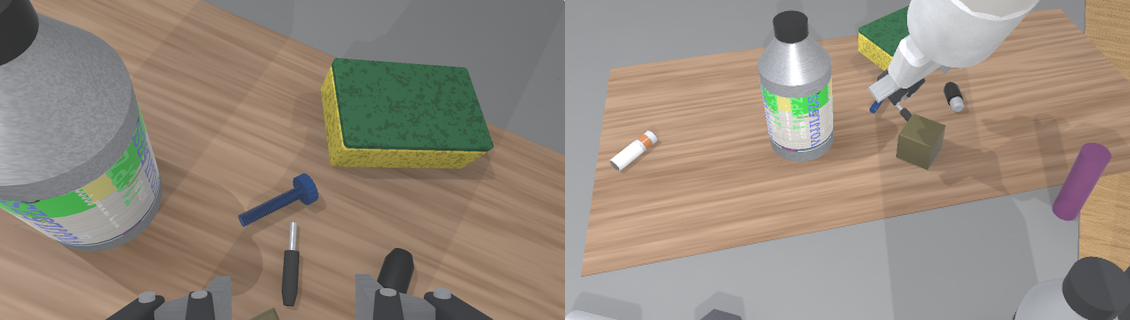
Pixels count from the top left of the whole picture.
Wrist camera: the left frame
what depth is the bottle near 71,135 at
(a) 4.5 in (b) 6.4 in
(a) 4.5 in
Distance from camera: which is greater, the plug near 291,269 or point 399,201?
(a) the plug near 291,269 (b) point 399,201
(b) point 399,201
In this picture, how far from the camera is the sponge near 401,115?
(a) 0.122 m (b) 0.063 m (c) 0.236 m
(c) 0.236 m
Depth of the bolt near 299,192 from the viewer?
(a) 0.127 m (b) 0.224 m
(b) 0.224 m
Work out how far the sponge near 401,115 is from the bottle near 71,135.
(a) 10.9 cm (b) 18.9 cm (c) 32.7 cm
(b) 18.9 cm
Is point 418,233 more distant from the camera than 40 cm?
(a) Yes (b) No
(b) No
